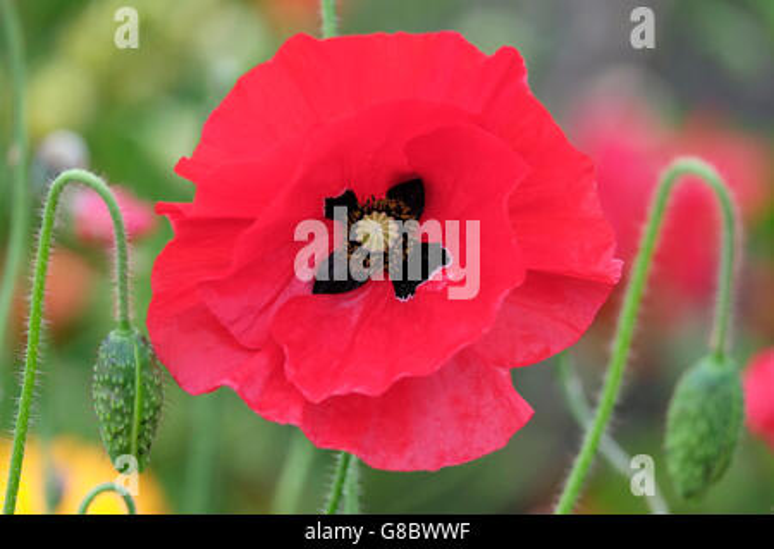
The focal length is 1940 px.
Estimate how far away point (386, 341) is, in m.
0.29
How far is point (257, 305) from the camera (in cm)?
29.1
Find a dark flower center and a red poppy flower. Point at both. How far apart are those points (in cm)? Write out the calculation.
Dark flower center: pixel (380, 243), depth ≈ 31.1 cm
Red poppy flower: pixel (382, 174), depth ≈ 30.4 cm
Offset across the image ≈ 1.1 cm
Depth offset = 31.1 - 30.4 = 0.7 cm
Straight-line distance = √(offset across the image² + depth offset²) = √(1.1² + 0.7²) = 1.3 cm
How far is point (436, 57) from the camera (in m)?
0.28
